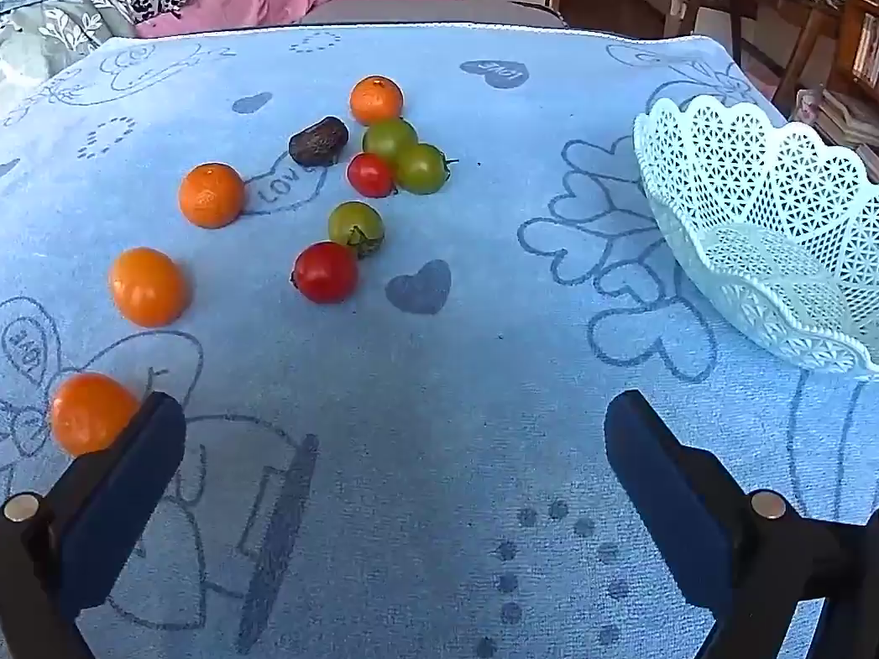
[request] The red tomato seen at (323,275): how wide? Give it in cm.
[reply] 3.0 cm.
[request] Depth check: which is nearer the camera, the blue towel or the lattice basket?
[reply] The blue towel.
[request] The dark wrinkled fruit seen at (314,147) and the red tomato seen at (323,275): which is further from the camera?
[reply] The dark wrinkled fruit.
